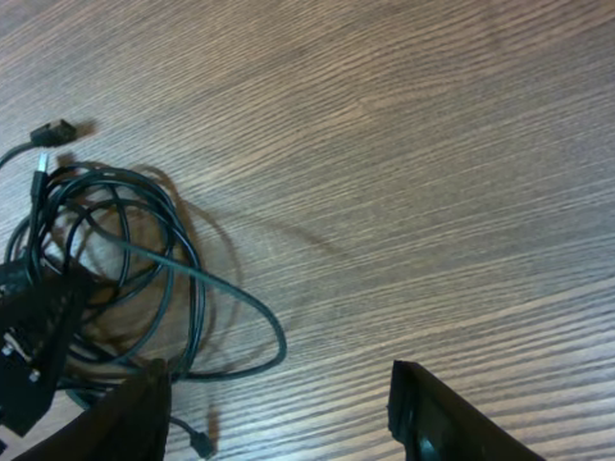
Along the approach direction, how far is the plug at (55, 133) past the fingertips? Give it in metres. About 0.198 m, forward only.
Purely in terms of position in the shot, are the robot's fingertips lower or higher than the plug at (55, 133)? In the shot, the robot's fingertips appear lower than the plug at (55, 133).
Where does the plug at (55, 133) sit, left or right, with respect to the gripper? My answer: left.
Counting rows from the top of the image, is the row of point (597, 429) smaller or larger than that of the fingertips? The row number is larger for point (597, 429).
